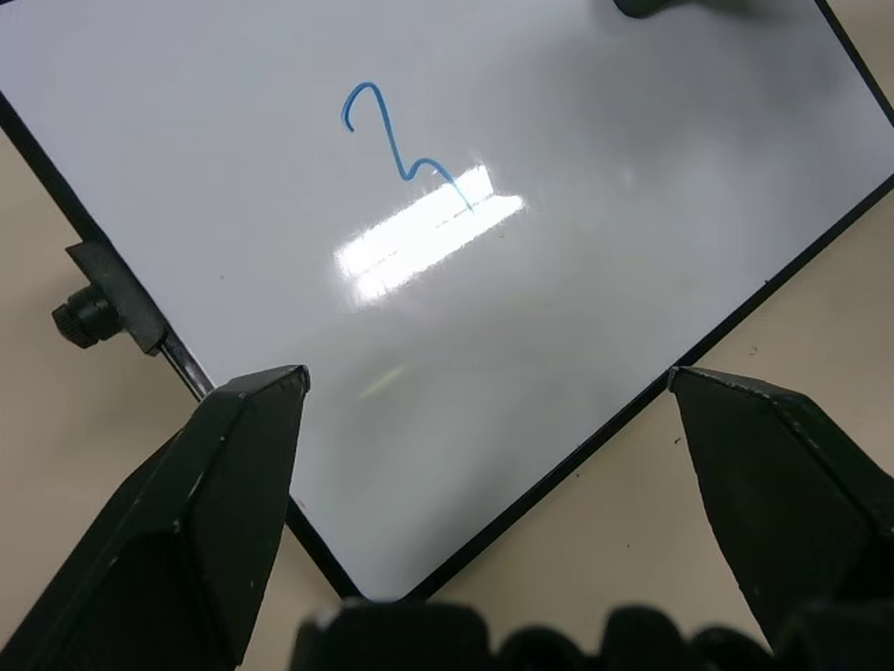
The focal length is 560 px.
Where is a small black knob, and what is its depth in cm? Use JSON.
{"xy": [88, 320], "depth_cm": 13.5}
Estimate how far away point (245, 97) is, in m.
0.158
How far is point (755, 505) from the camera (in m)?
0.078
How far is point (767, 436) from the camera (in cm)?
7.6
